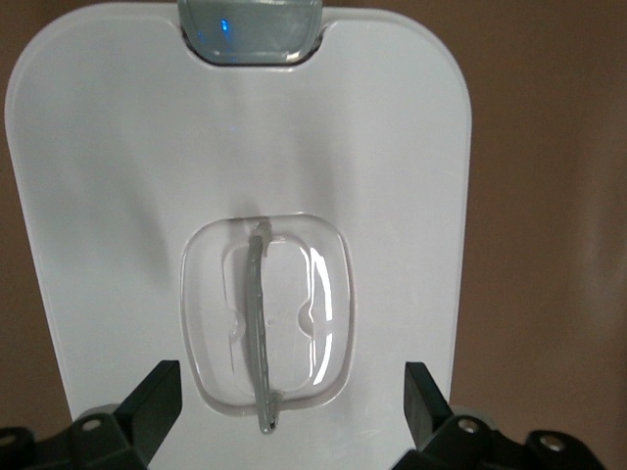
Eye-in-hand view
Of the spot at (225,273) and the spot at (610,309), the camera is farther from the spot at (610,309).
The camera is separated from the spot at (122,437) by 9.9 cm.
From where the picture was taken, the spot at (194,326) is about 20.6 cm away.
From the look of it, the spot at (301,354) is 22.1 cm from the camera.
The depth of the spot at (266,337) is 21.4 cm.
The z-distance from the camera to the spot at (34,29) is 28.1 cm.
